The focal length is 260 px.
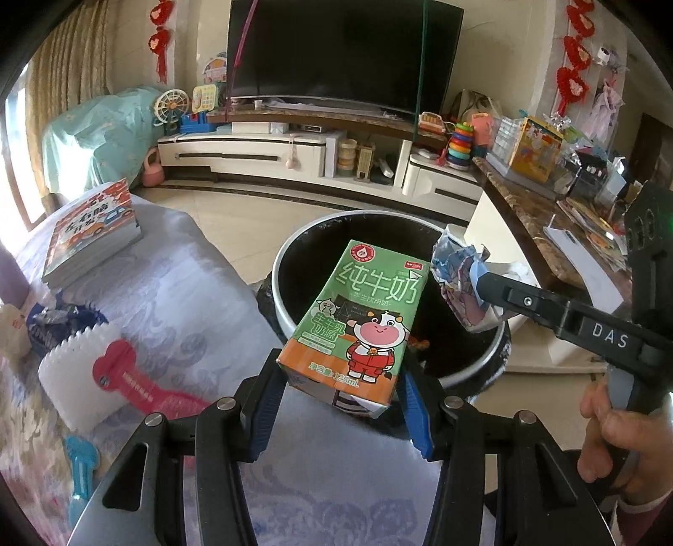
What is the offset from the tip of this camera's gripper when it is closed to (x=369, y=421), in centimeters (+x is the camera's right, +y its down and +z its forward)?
(1.7, 4.5, 1.7)

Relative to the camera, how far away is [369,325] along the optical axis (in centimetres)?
11.3

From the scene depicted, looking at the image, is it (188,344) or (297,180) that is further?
(297,180)

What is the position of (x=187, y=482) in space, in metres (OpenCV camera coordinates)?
(-0.090, 0.112, 0.104)

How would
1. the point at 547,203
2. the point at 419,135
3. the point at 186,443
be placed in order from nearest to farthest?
the point at 186,443 < the point at 547,203 < the point at 419,135

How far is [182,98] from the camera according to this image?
3.358ft

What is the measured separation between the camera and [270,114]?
3.223ft

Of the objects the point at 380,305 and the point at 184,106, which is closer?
the point at 380,305

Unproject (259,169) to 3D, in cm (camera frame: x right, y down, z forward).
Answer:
(-40.2, -59.5, 115.7)

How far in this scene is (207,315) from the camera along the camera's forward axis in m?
0.184

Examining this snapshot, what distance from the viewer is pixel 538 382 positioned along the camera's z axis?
693mm

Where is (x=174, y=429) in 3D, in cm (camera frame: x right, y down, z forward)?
(-5.5, 4.6, 6.6)

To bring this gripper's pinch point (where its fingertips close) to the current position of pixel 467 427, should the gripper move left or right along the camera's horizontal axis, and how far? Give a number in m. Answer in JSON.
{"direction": "right", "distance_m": 0.037}

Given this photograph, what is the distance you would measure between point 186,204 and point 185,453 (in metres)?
1.335

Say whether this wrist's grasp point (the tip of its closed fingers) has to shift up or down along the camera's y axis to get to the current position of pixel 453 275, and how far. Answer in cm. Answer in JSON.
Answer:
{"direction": "up", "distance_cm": 4.6}

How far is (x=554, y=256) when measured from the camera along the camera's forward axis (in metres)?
0.412

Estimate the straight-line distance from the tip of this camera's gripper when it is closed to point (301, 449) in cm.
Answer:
6.1

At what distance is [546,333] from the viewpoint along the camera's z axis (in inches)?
28.68

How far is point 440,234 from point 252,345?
0.675 feet

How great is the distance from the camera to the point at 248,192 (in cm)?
118.5

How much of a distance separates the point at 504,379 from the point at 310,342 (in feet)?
2.757

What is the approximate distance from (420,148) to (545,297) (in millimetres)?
1230

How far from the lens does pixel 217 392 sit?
146 mm

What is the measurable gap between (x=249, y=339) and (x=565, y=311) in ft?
0.669

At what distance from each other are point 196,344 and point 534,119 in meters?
1.081

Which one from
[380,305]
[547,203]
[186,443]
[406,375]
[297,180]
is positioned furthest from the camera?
[297,180]

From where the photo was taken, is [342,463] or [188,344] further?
[188,344]
